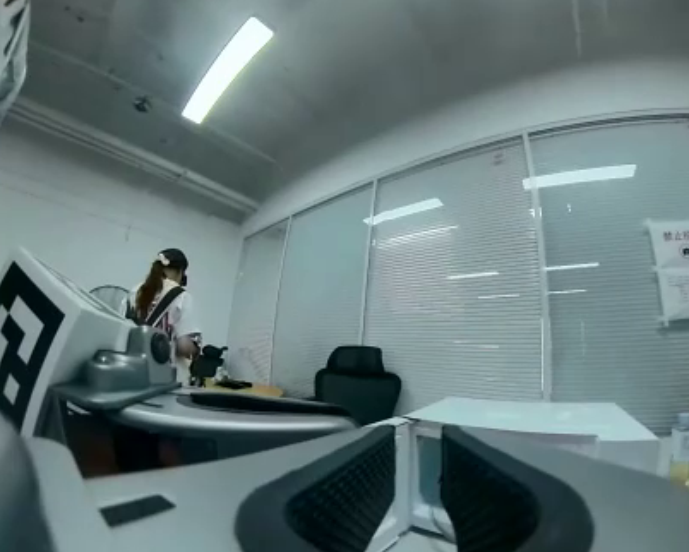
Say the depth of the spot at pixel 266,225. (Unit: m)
2.941 meters
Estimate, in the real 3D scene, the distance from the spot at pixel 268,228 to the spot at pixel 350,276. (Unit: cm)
151.4 centimeters
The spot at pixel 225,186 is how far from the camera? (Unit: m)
2.897 meters
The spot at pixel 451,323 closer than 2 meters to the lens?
yes
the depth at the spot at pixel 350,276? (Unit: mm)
1798 millimeters
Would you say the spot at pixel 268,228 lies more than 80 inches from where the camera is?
yes
